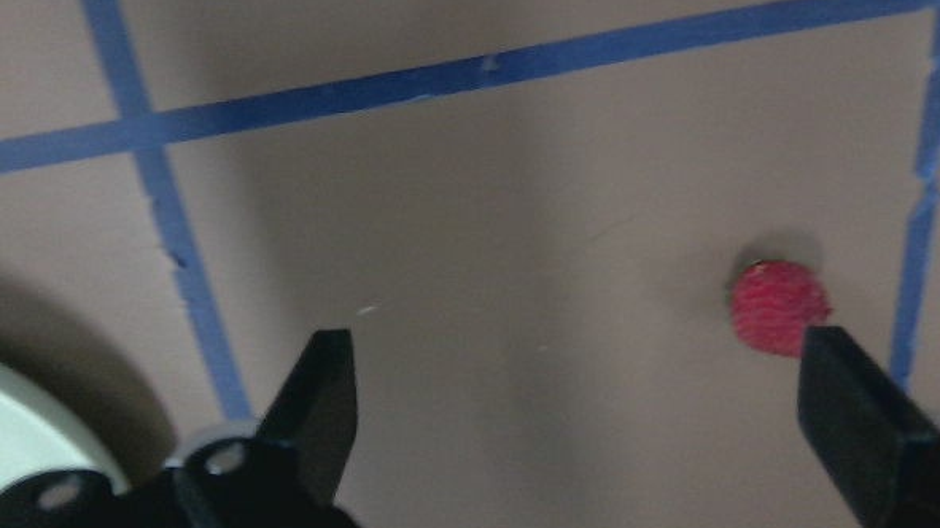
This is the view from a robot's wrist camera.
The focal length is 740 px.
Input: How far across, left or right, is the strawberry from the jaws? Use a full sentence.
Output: To line the gripper up with the strawberry, it needs to move 6.7 cm right.
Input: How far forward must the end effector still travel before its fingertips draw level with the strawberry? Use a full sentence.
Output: The strawberry lies ahead of the gripper tips, along the gripper axis, by 7.1 cm.
